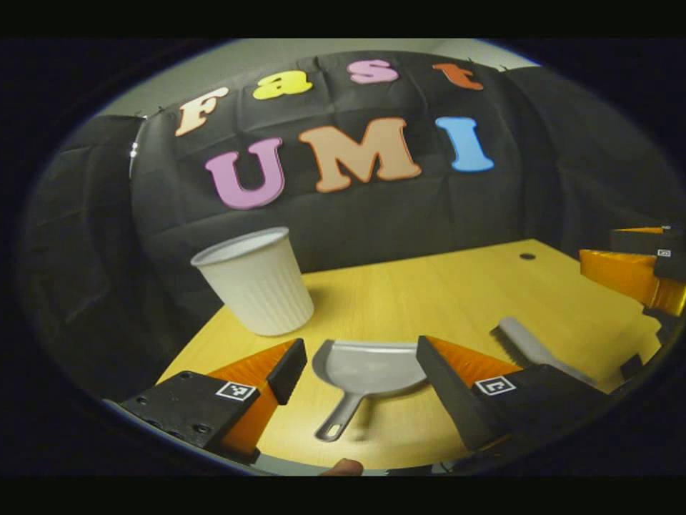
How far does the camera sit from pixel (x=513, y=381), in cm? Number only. 6.1
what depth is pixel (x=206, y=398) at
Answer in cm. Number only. 6.2
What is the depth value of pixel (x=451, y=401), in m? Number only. 0.073
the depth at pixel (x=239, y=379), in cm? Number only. 8.8
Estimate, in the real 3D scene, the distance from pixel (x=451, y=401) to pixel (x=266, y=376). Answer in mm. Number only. 90
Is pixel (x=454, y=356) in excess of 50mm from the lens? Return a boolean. true
